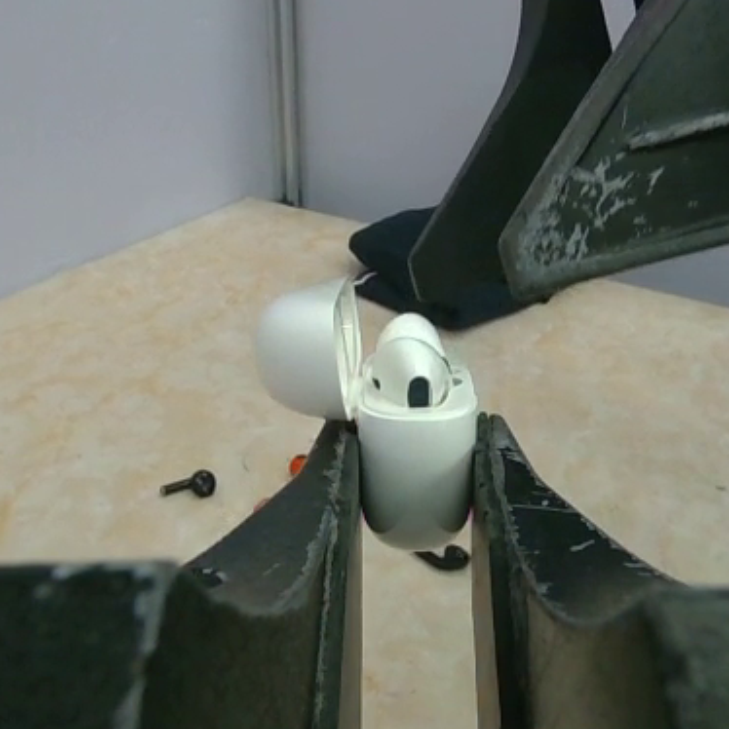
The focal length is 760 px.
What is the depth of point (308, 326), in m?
0.123
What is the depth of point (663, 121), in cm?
14.7
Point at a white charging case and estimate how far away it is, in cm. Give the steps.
Pixel: (412, 400)
Endpoints: (301, 291), (467, 513)
Apparent size = sqrt((467 - 301)**2 + (513 - 291)**2) = 277 px
Actual size ~ 4.6 cm
Distance = focal length * actual size / apparent size = 760 * 4.6 / 277 = 12.6 cm
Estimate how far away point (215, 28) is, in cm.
82.8
